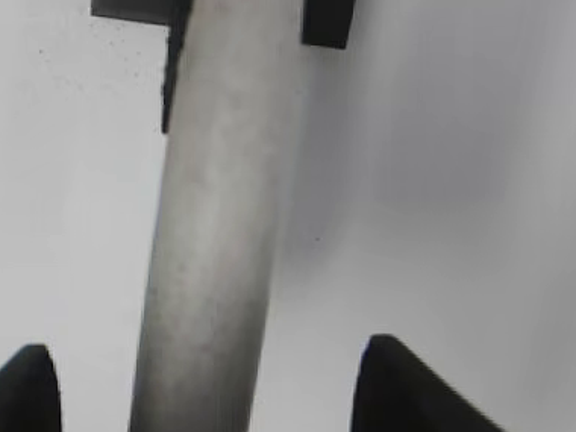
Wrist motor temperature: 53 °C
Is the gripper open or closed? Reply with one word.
Open
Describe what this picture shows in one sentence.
A blurry, long grey bar with black parts at its top end lies over a pale surface, with dark gripper fingertips at the bottom edge.
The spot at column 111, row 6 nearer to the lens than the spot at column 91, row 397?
Yes
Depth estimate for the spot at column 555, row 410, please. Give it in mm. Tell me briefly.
About 300 mm from the camera.
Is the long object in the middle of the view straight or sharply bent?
It looks straight.
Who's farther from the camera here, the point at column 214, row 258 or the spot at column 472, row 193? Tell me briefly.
I'd go with the spot at column 472, row 193.
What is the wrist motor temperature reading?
53 °C
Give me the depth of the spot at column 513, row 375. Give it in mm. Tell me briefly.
That's 292 mm.
